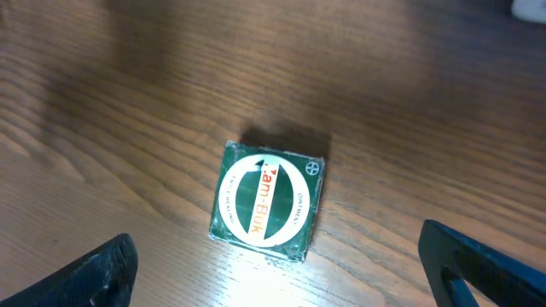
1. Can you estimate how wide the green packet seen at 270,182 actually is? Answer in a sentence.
The width across the green packet seen at 270,182 works out to 6.2 centimeters.
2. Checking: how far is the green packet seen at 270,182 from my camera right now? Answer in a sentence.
The distance from the camera to the green packet seen at 270,182 is 16.8 centimeters.
